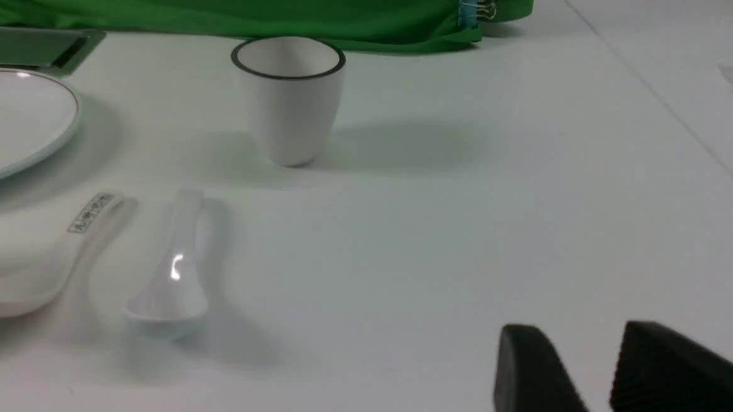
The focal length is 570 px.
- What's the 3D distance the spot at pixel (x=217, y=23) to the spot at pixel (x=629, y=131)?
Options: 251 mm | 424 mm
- 424 mm
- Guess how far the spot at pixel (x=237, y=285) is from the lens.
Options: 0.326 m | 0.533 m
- 0.326 m
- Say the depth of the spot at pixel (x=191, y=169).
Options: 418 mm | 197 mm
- 418 mm
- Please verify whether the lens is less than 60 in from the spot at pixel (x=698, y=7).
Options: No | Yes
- Yes
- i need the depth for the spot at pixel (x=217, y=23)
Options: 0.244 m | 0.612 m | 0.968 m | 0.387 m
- 0.612 m
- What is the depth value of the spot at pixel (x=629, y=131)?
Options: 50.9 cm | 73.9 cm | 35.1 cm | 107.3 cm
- 50.9 cm
